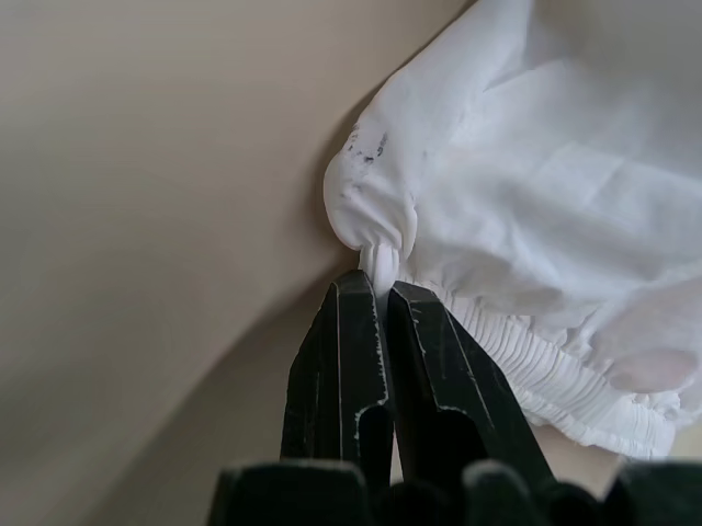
Input: Camera-to-point at <429, 231> range?
(a) 157 millimetres
(b) 261 millimetres
(c) 435 millimetres
(d) 94 millimetres
Output: d
Input: Camera-to-point at <573, 426> range?
(a) 531 millimetres
(b) 121 millimetres
(c) 254 millimetres
Output: b
Input: Camera-to-point at <527, 27> range?
(a) 98 millimetres
(b) 409 millimetres
(c) 201 millimetres
Output: a
